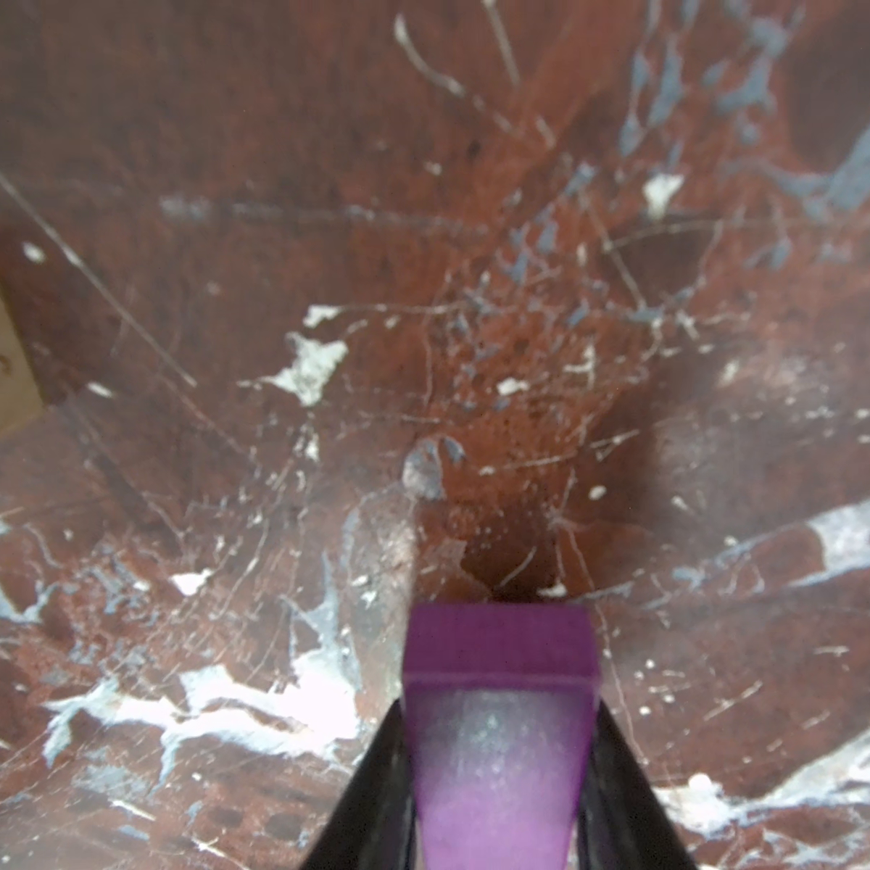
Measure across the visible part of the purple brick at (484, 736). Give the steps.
Physical size ≈ 2.9 cm
Edges: (408, 736), (590, 736)
Apparent size = 590 - 408 = 182 px
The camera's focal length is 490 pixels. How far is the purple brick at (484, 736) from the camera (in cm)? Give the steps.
Distance = focal length · physical size / apparent size = 490 · 2.9 / 182 = 7.8 cm
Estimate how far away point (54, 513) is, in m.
0.09
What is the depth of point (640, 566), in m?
0.09
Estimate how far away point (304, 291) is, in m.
0.07
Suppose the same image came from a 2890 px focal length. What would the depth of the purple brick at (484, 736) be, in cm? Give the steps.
Distance = focal length · physical size / apparent size = 2890 · 2.9 / 182 = 46.0 cm
